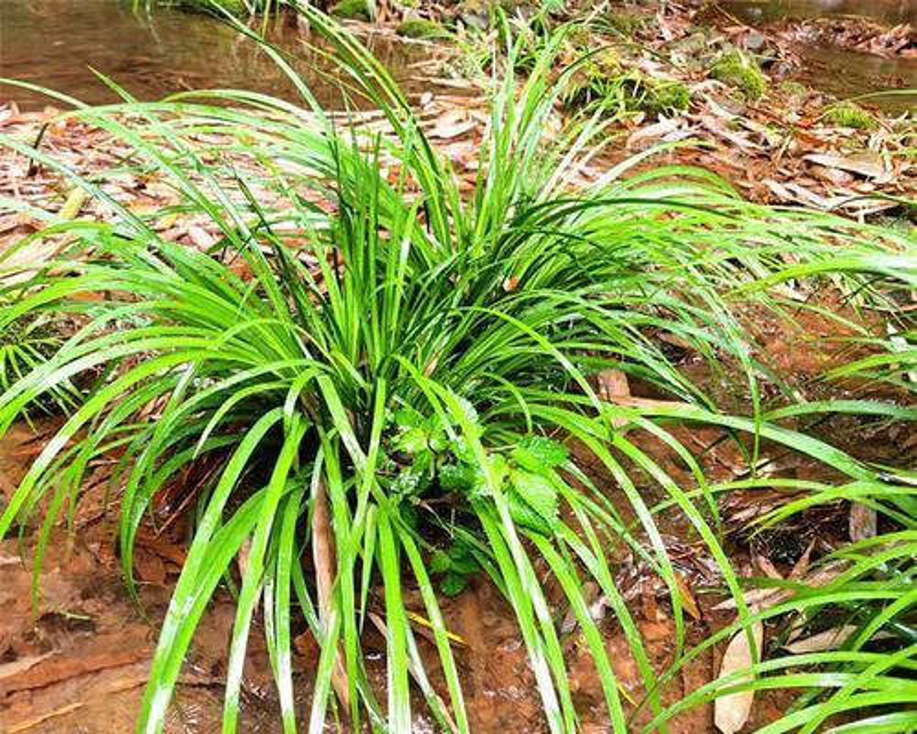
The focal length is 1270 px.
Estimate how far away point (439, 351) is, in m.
0.779
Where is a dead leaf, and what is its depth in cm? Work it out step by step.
Position in the image: (327, 582)
Opposite edges: (318, 485), (345, 711)
Size in pixels = √((345 − 318)² + (711 − 485)²) = 228 px
Physical size ≈ 13.0 cm
Depth = focal length × physical size / size in pixels = 1270 × 13.0 / 228 = 72.4 cm
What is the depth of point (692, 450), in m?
0.832
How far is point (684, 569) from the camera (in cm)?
77.7
